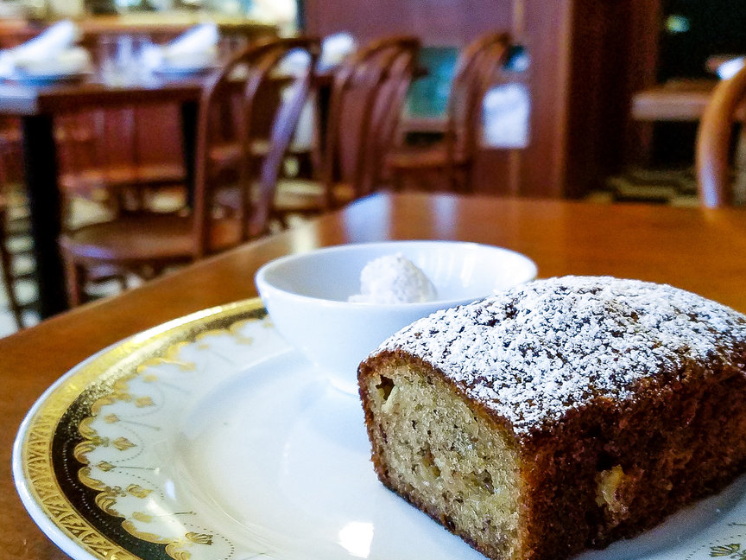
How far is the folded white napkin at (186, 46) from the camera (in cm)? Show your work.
Opposite edges: (143, 63), (218, 40)
True span ≈ 24.3 cm
Span in the image = √((218 − 143)² + (63 − 40)²) = 78 px
Focal length ≈ 870 px
Depth = focal length × true span ÷ span in the image = 870 × 24.3 ÷ 78 = 271.0 cm
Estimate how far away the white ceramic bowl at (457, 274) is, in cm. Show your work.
Opposite edges: (327, 378), (521, 254)
True span ≈ 17.8 cm
Span in the image = √((521 − 327)² + (378 − 254)²) = 230 px
Depth = focal length × true span ÷ span in the image = 870 × 17.8 ÷ 230 = 67.3 cm
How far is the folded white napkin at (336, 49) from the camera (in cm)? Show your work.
Opposite edges: (317, 70), (352, 35)
True span ≈ 20.6 cm
Span in the image = √((352 − 317)² + (70 − 35)²) = 49 px
Depth = focal length × true span ÷ span in the image = 870 × 20.6 ÷ 49 = 365.8 cm
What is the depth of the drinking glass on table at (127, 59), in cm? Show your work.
Opposite edges: (98, 45), (150, 45)
True span ≈ 17.9 cm
Span in the image = 150 − 98 = 52 px
Depth = focal length × true span ÷ span in the image = 870 × 17.9 ÷ 52 = 299.5 cm
